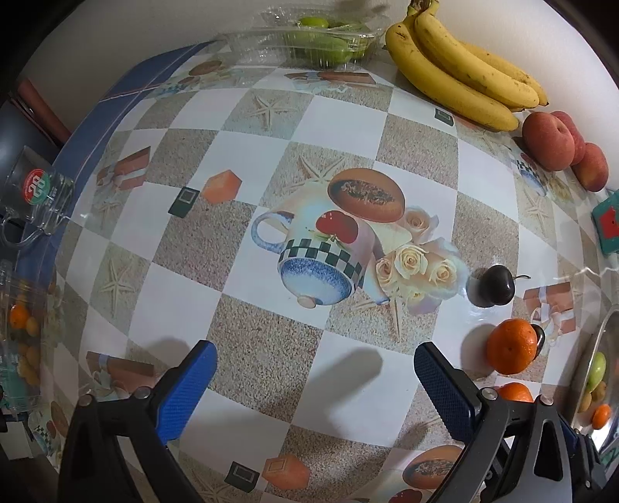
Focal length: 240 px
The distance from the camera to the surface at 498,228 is 14.2 centimeters.
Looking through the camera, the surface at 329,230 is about 14.8 centimeters away.
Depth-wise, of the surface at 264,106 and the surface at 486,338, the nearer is the surface at 486,338.
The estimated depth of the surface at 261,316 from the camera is 13.8 centimeters.
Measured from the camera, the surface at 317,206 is 15.2 centimeters away.
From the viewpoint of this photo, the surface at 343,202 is 15.2 centimeters away.
